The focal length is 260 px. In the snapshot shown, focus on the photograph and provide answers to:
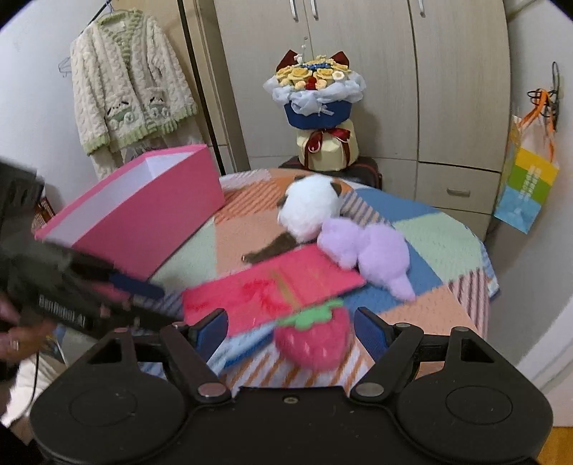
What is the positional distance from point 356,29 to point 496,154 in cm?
65.1

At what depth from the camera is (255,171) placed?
0.583m

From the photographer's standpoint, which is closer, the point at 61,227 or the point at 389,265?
the point at 389,265

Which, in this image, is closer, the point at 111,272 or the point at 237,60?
the point at 111,272

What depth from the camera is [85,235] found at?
236mm

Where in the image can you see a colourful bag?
(526,182)

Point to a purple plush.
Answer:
(376, 250)

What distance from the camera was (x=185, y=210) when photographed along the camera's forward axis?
374 millimetres

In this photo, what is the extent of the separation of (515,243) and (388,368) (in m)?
0.894

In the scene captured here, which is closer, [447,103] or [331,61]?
[331,61]

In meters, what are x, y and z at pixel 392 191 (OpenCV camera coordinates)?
(0.407, -0.237, 0.981)

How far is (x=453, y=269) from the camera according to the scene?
271mm

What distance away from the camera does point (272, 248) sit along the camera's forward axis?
1.033 ft

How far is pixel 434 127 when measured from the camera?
0.750 m

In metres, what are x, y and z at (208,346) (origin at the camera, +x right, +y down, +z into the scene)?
(-0.035, 0.041, 0.106)

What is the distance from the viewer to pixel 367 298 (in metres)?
0.260

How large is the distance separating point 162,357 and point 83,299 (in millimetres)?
98

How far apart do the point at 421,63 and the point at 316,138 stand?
45.6 cm

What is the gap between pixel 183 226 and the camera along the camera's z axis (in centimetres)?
37.6

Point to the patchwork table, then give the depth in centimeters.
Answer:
[430,229], 33.6 centimeters

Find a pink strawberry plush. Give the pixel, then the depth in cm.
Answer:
(315, 342), 19.4 cm

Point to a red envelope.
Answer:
(276, 290)

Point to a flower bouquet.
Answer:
[317,104]
